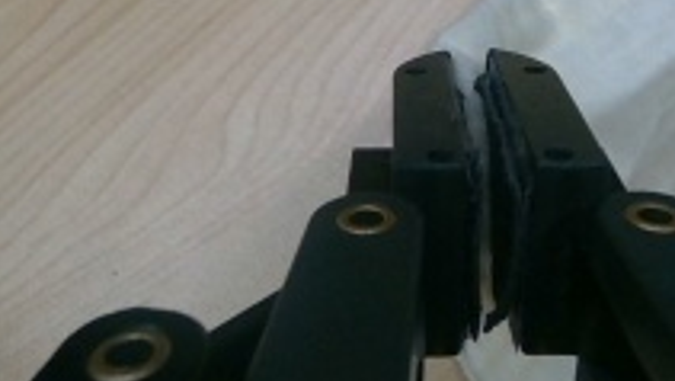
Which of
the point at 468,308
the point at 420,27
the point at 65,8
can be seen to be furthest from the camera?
the point at 65,8

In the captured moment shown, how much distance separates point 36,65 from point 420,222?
0.152 m

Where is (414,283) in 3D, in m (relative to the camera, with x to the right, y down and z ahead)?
(0.007, 0.009, 0.067)

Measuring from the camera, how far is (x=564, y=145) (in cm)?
8.1

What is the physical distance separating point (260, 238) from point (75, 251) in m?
0.044

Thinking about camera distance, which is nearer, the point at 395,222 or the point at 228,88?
the point at 395,222

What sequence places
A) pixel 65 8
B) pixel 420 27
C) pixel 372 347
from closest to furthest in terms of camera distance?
pixel 372 347 → pixel 420 27 → pixel 65 8

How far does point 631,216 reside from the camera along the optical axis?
72mm

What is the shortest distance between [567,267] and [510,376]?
6.8 cm

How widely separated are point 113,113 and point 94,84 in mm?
11

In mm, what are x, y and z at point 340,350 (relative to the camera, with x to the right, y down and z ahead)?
(0, 13, 60)

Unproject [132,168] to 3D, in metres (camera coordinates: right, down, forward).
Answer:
(-0.050, -0.006, 0.178)

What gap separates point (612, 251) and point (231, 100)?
0.127 meters

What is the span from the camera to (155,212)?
0.567ft

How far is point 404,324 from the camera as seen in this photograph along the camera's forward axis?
0.062 m

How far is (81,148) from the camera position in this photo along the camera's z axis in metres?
0.182

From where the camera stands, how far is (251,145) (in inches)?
6.86

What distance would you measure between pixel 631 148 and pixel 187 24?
11.9 cm

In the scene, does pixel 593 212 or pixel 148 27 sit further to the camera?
pixel 148 27

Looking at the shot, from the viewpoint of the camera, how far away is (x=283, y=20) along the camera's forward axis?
0.604 ft

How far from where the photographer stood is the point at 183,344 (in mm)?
65

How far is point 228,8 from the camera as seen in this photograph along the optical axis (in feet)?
0.618

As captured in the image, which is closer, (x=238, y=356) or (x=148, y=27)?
(x=238, y=356)
